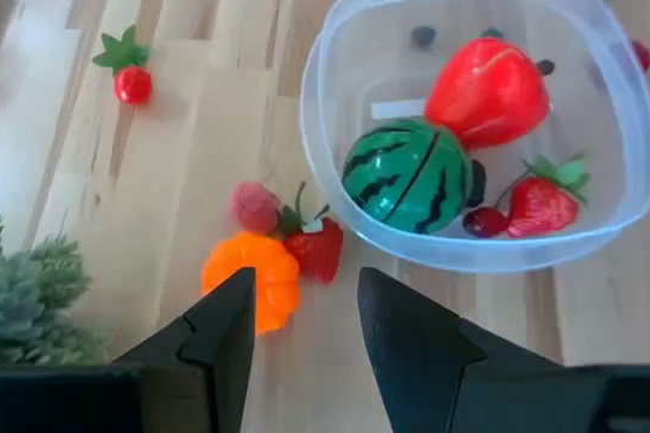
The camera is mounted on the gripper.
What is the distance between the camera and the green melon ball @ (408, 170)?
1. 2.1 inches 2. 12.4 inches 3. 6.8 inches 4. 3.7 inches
3. 6.8 inches
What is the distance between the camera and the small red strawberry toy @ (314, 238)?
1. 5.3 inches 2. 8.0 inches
2. 8.0 inches
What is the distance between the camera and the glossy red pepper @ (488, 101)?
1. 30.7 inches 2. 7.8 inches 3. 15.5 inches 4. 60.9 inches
2. 7.8 inches
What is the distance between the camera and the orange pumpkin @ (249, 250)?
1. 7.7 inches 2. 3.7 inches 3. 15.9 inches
1. 7.7 inches
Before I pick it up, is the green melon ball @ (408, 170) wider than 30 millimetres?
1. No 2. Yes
2. Yes
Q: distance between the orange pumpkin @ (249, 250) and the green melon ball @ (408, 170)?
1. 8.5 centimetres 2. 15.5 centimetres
1. 8.5 centimetres
